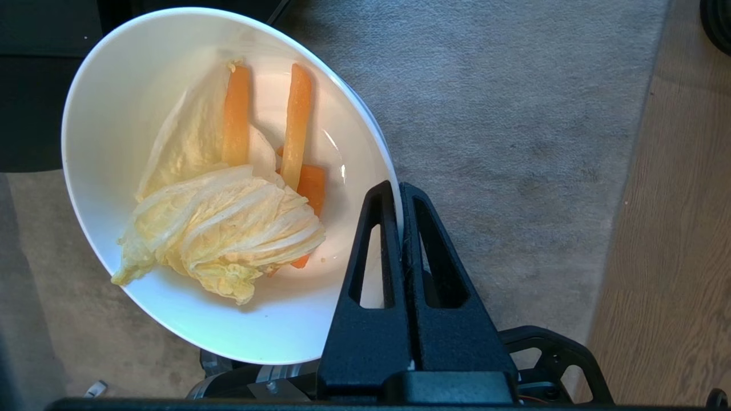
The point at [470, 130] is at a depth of seventy-five centimetres.
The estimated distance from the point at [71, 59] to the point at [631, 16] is eighty-four centimetres.
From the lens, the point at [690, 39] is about sixty-six centimetres away.
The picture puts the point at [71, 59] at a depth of thirty-six centimetres.
